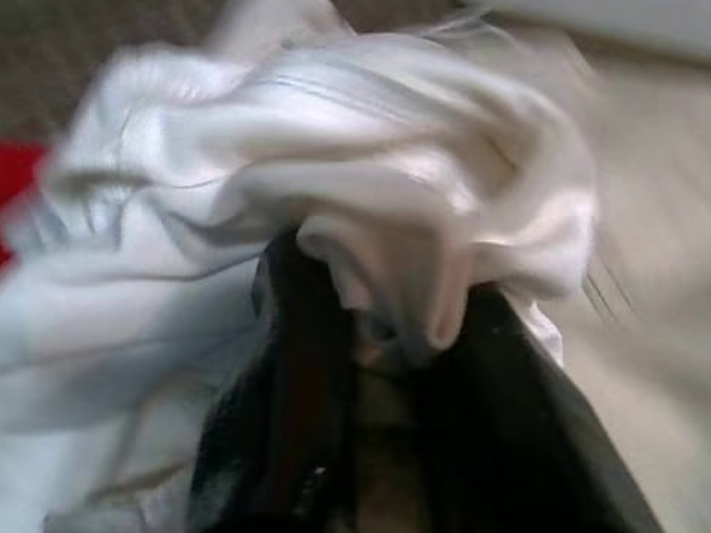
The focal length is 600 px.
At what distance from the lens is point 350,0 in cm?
35.2

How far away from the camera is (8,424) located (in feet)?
0.376

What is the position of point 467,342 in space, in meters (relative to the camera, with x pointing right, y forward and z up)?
(0.012, 0.064, -0.008)

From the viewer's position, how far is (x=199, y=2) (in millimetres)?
304

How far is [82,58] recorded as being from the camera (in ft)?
0.891

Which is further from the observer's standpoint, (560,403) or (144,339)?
(144,339)

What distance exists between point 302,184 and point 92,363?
0.060m

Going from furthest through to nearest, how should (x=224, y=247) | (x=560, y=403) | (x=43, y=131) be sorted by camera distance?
(x=43, y=131)
(x=224, y=247)
(x=560, y=403)

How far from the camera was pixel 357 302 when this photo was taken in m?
0.069

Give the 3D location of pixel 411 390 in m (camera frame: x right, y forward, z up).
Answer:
(0.006, 0.071, -0.014)

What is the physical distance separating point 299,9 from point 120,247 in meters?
0.249

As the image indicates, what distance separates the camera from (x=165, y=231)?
0.105 meters

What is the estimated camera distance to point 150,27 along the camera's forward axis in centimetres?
29.1

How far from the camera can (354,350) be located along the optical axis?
71 millimetres

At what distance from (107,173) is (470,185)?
7.2 centimetres

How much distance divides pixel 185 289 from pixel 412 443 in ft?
0.165

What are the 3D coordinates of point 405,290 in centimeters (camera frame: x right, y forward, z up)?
(0.5, 6.8, -0.3)

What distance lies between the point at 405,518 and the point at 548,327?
0.094 feet

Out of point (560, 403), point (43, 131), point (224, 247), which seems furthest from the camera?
point (43, 131)

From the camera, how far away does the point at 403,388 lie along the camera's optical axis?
0.235 ft

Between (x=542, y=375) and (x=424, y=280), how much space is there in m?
0.015

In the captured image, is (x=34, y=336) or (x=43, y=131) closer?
(x=34, y=336)

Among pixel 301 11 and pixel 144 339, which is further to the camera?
pixel 301 11
